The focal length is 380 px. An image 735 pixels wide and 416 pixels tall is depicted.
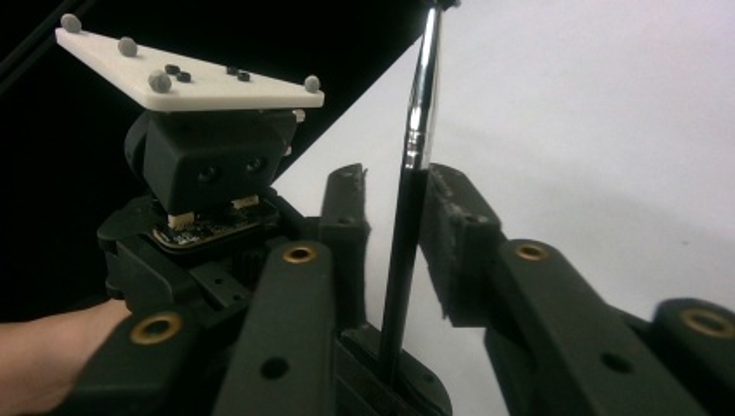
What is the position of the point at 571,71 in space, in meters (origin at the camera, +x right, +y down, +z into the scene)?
(0.143, -0.095, 0.263)

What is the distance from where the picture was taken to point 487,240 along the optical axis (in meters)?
0.073

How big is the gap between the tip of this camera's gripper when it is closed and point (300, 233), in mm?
62

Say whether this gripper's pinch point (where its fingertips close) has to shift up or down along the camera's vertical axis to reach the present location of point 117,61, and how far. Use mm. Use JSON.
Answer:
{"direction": "up", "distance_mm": 57}

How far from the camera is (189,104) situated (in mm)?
122

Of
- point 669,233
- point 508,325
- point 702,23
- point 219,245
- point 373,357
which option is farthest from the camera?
point 702,23

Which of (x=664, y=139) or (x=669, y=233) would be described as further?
(x=664, y=139)

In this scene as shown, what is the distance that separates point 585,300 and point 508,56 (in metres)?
0.311

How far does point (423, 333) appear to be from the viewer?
0.674 feet

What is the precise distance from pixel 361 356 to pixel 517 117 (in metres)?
0.224

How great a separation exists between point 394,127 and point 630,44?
190mm

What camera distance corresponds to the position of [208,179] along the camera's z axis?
14.2 cm

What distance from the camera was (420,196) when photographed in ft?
0.294

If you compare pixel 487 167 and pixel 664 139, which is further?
pixel 487 167

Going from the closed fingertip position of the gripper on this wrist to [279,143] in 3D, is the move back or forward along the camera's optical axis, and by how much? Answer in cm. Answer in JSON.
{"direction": "forward", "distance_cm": 4.7}

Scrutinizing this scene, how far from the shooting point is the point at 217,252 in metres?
0.142

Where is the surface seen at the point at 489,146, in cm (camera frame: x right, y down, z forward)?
(8.7, -4.3, 26.7)

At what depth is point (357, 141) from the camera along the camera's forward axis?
1.282ft

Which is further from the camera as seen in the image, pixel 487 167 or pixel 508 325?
pixel 487 167

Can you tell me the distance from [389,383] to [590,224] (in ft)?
0.459

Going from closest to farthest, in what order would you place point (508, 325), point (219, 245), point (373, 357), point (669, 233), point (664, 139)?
1. point (508, 325)
2. point (373, 357)
3. point (219, 245)
4. point (669, 233)
5. point (664, 139)

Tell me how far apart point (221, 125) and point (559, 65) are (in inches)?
9.74

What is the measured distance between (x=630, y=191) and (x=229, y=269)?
18.9 centimetres

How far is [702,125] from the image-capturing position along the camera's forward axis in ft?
0.597

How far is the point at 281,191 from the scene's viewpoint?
1.393 ft

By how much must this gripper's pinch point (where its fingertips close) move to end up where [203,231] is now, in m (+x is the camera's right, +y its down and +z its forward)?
(-0.071, 0.002, 0.030)

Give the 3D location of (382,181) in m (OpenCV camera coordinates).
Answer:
(0.013, -0.023, 0.321)
